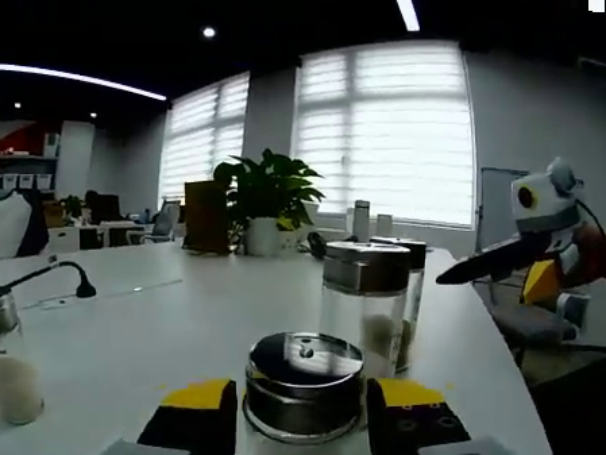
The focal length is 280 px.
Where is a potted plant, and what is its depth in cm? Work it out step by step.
Pixel: (265, 200)
Endpoints: (229, 214), (312, 187)
Size in the image = sqrt((312 - 229)**2 + (214 - 187)**2) = 87 px
Actual size ~ 29.8 cm
Distance = focal length * actual size / size in the image = 280 * 29.8 / 87 = 95.9 cm
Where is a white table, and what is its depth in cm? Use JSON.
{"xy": [134, 340], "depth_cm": 25.5}
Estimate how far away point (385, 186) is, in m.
2.331
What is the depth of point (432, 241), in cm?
215.0
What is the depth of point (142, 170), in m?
4.039
